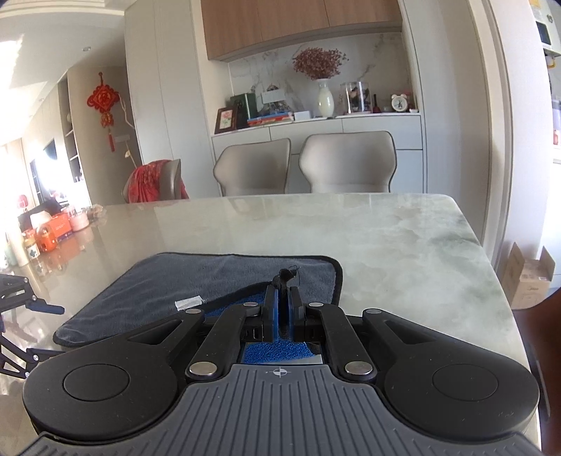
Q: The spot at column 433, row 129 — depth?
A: 41.9 inches
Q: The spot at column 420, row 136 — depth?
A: 43.8 inches
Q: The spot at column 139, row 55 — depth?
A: 57.2 inches
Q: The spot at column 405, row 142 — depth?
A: 45.5 inches
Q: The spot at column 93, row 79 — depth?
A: 87.0 inches
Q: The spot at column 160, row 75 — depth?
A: 58.2 inches
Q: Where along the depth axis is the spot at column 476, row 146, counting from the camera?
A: 39.2 inches
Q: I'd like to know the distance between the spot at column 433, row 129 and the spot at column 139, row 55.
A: 81.3 inches
